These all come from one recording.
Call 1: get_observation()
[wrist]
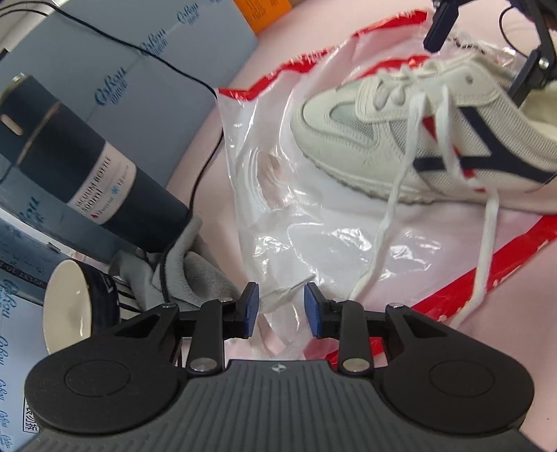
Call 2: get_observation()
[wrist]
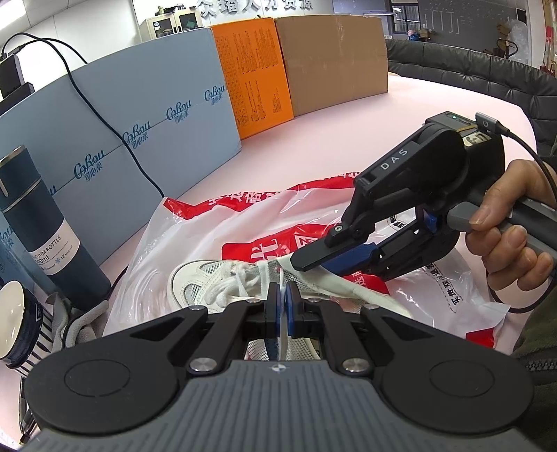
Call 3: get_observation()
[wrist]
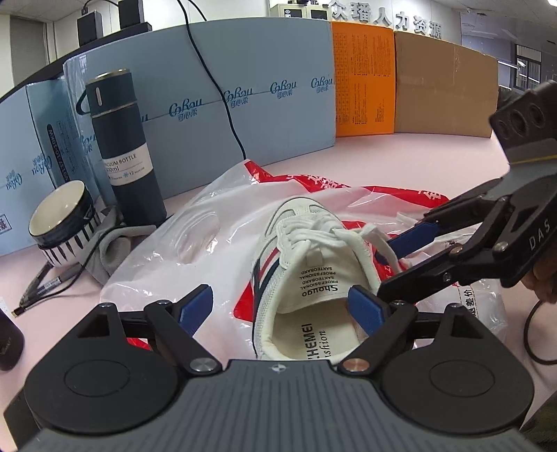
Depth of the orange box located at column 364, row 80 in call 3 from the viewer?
20.6 inches.
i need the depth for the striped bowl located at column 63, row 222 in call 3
9.7 inches.
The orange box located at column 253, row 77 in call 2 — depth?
21.1 inches.
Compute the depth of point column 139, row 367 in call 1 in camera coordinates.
2.1 inches.
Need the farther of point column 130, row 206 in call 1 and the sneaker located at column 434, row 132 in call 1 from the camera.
Point column 130, row 206 in call 1.
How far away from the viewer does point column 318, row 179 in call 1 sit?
7.9 inches.
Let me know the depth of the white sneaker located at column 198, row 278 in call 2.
8.8 inches.
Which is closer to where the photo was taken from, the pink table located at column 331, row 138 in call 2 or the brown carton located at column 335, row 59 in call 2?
The pink table.
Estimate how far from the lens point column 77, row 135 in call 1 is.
5.8 inches.
